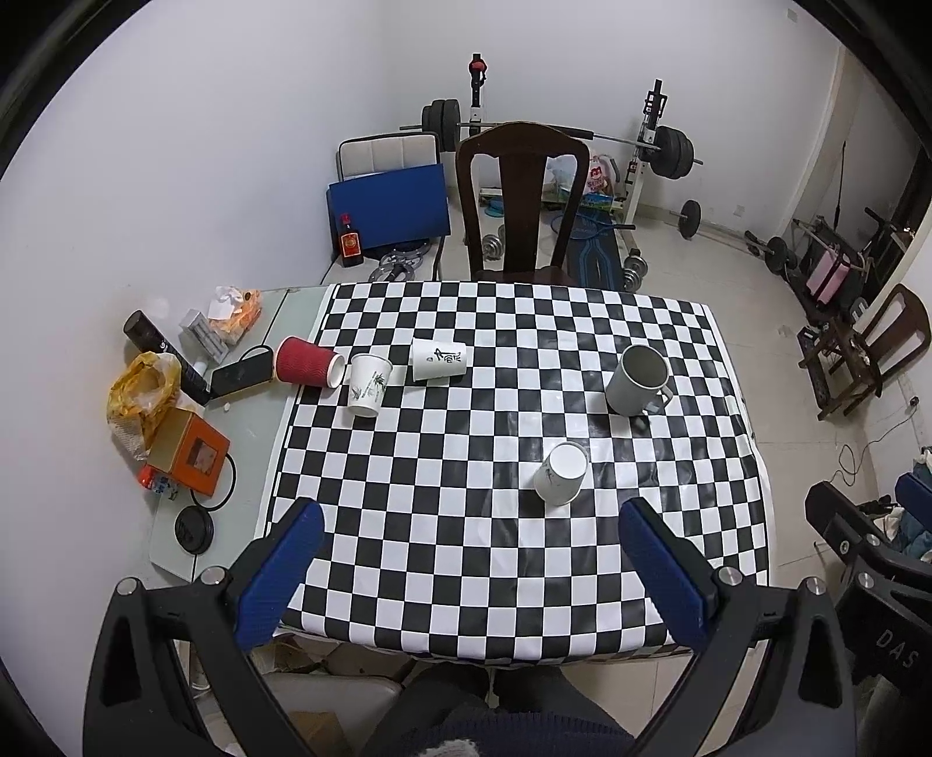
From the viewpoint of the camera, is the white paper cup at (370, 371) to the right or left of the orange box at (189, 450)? right
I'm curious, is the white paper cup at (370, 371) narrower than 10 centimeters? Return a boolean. true
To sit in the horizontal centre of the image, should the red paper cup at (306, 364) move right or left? right
